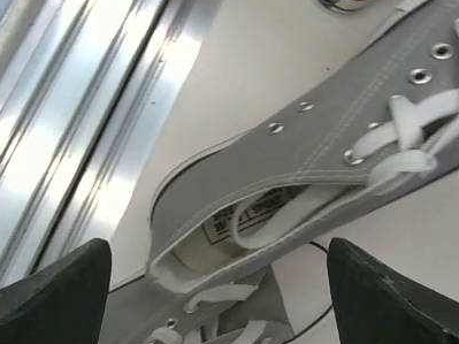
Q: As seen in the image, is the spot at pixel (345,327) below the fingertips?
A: Yes.
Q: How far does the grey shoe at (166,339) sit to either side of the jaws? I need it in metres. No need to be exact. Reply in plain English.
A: The TCP must translate sideways to align with the grey shoe at (166,339), by 0.03 metres left.
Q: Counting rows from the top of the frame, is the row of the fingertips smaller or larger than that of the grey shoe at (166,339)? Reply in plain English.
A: The row number is smaller for the fingertips.
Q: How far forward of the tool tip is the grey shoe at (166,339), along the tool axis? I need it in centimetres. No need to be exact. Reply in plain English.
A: Depth-wise, along the approach, the grey shoe at (166,339) lies in front of the fingers by 2 centimetres.
